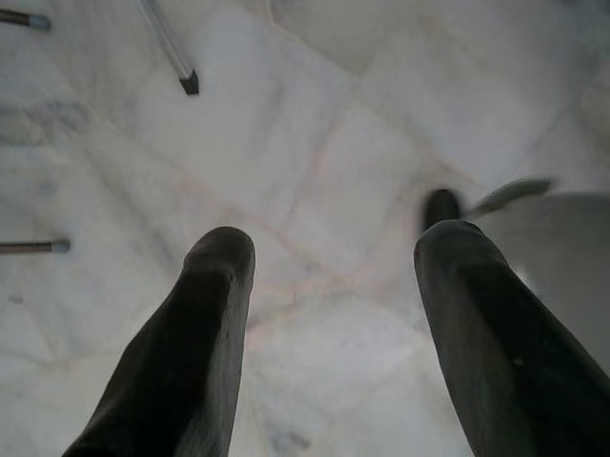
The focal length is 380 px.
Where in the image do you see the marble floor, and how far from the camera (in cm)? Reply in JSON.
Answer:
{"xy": [324, 143], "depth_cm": 59.5}

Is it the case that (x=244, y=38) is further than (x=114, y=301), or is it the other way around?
(x=114, y=301)

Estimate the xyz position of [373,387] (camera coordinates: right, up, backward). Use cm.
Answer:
(11.5, -26.2, -64.8)

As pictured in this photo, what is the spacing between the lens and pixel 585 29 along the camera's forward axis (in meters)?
0.507

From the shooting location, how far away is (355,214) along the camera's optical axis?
60.5cm

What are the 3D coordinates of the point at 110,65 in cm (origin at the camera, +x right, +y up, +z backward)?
(-32.6, 28.0, -63.6)

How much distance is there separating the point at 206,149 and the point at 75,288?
0.396 metres

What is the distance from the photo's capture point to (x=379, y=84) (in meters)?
0.566

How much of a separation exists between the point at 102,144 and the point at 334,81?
1.357 ft

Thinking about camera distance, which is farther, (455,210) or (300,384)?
(300,384)

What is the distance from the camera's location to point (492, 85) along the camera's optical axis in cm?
53.9

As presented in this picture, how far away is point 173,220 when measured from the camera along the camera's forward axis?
2.188 ft

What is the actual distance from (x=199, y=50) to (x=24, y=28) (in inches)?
12.86

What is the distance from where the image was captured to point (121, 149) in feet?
2.166

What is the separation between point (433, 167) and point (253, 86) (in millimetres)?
304

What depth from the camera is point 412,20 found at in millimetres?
545

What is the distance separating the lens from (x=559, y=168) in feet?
1.761
